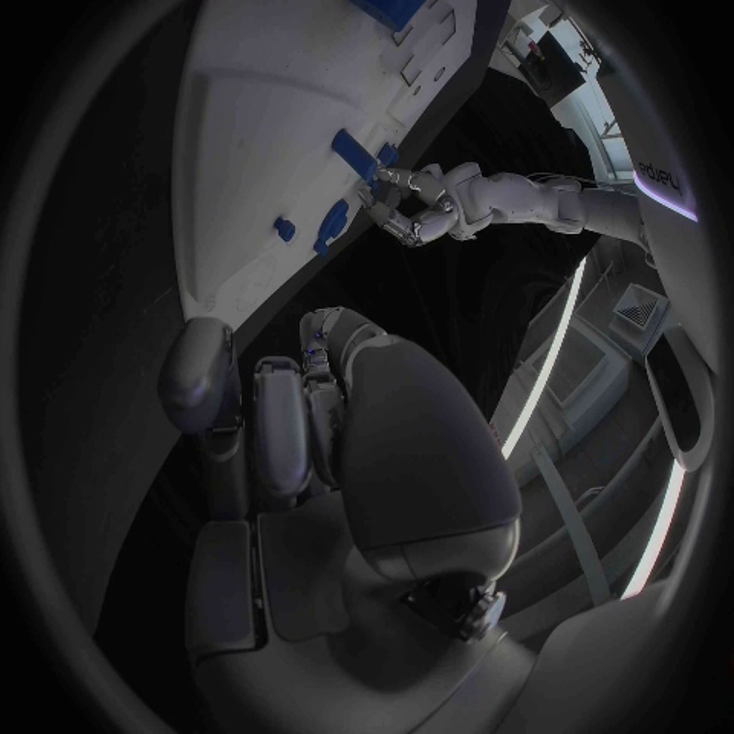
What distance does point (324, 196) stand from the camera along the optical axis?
0.20 meters

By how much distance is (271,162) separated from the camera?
85mm

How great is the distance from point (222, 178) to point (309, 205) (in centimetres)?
13.9

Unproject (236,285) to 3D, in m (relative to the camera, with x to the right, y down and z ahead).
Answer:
(-0.113, -0.058, 0.159)

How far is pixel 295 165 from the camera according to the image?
10.6cm

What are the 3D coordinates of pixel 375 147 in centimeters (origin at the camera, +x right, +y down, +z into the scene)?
(1.7, -22.6, 20.9)

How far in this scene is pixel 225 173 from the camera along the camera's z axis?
0.06 meters

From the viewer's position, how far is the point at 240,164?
68mm

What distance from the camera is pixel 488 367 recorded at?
113.9 centimetres

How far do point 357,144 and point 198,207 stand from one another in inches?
4.66

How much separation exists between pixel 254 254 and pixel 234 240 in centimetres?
3.3

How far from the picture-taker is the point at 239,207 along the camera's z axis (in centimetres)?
8.7

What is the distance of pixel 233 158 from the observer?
61 mm

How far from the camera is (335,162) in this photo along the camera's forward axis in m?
0.15

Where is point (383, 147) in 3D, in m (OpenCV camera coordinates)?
(0.028, -0.240, 0.222)

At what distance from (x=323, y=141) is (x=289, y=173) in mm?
33

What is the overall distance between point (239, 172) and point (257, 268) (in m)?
0.12

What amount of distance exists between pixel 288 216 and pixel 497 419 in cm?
317.0
